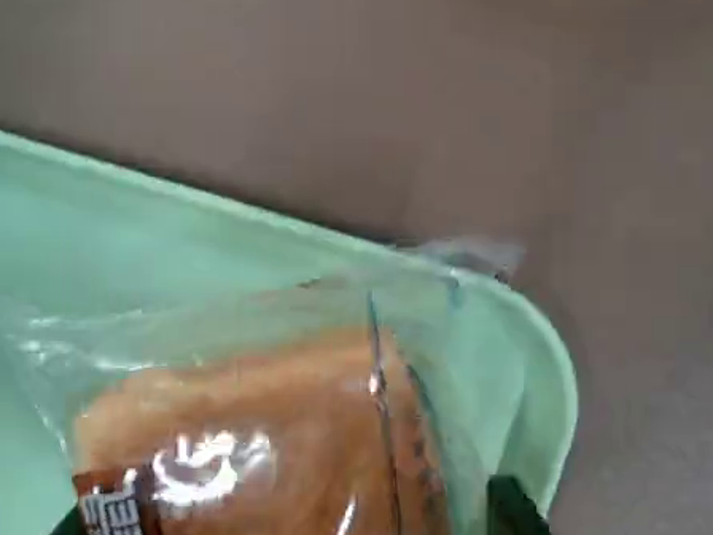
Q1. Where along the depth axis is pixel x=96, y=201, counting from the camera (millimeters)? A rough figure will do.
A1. 162 mm

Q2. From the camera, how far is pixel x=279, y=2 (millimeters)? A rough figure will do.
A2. 162 mm

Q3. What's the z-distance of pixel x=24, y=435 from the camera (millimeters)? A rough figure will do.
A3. 170 mm

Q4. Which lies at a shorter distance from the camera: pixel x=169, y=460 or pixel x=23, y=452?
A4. Pixel x=169, y=460

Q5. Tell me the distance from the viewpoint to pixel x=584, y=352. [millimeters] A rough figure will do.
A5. 168 mm

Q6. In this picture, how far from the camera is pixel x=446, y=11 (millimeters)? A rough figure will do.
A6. 161 mm

